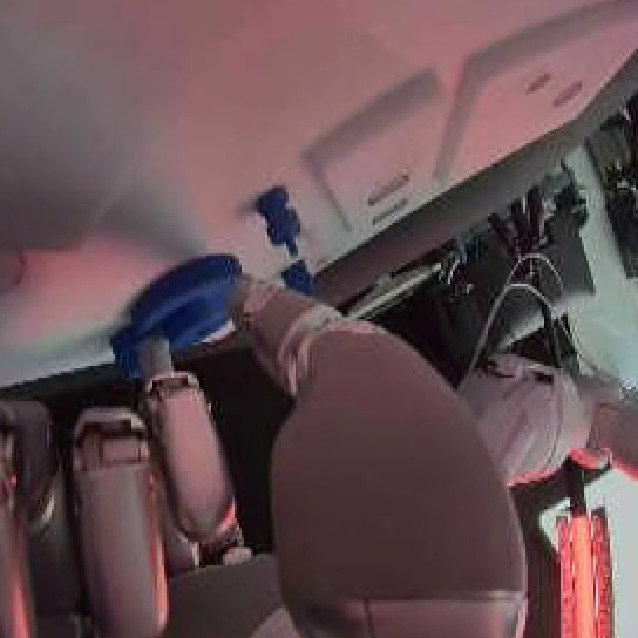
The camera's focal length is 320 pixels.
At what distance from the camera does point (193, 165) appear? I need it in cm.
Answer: The camera is 8.0 cm from point (193, 165).
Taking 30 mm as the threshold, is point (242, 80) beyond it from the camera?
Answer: yes
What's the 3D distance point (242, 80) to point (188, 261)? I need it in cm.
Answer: It comes to 8.0 cm.
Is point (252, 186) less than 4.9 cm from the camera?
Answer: no
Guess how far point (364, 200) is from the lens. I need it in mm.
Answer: Looks like 159 mm.
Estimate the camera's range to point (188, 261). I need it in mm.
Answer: Roughly 129 mm from the viewpoint.
